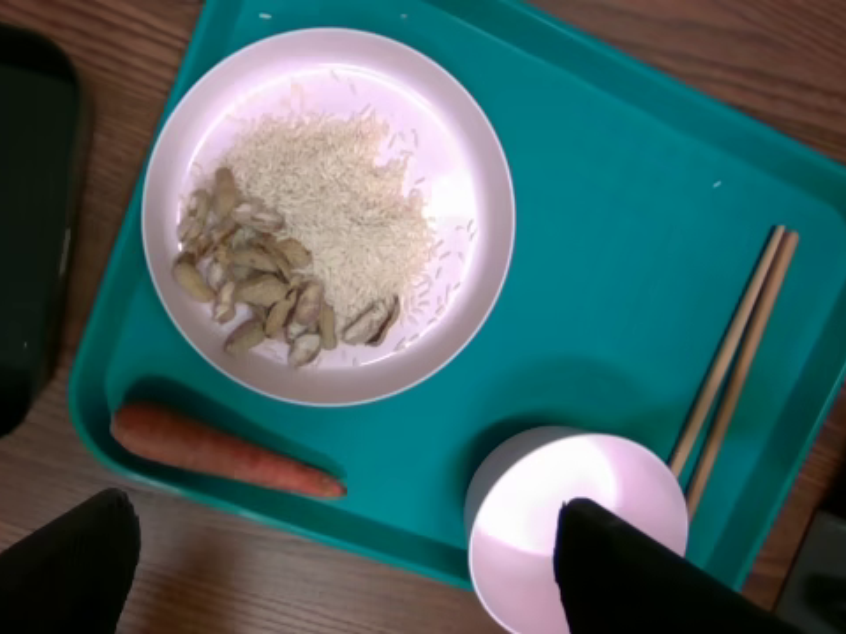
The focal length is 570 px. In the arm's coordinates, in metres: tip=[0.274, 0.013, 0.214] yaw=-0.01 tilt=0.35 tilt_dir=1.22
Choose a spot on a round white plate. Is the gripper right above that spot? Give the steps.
Round white plate: at (337, 71)
Going straight down, the gripper lands at: (299, 333)
Offset right in the picture ≈ 0.019 m
Offset up in the picture ≈ 0.132 m
Picture right, in the arm's axes = (cos(yaw), sin(yaw)) = (cos(-0.01), sin(-0.01)) = (1.000, -0.010)
Picture up, in the arm's axes = (-sin(yaw), cos(yaw)) = (0.010, 1.000)
Move = offset right × picture right + offset up × picture up = 0.019 × (1.000, -0.010) + 0.132 × (0.010, 1.000) = (0.020, 0.132) m
Target = tip + move = (0.274, 0.013) + (0.020, 0.132) = (0.294, 0.145) m
Length of the move = √(0.020² + 0.132²) = 0.134 m
Lined up (within 0.02 m)? 0.134 ≥ 0.02, so no
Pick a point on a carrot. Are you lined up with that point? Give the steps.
Carrot: at (161, 434)
Going straight down, the gripper lands at: (299, 333)
Offset right in the picture ≈ -0.070 m
Offset up in the picture ≈ -0.050 m
Picture right, in the arm's axes = (cos(yaw), sin(yaw)) = (cos(-0.01), sin(-0.01)) = (1.000, -0.010)
Picture up, in the arm's axes = (-sin(yaw), cos(yaw)) = (0.010, 1.000)
Move = offset right × picture right + offset up × picture up = -0.070 × (1.000, -0.010) + (-0.050) × (0.010, 1.000) = (-0.071, -0.049) m
Target = tip + move = (0.274, 0.013) + (-0.071, -0.049) = (0.203, -0.036) m
Length of the move = √((-0.071)² + (-0.049)²) = 0.086 m
Lined up (within 0.02 m)? 0.086 ≥ 0.02, so no
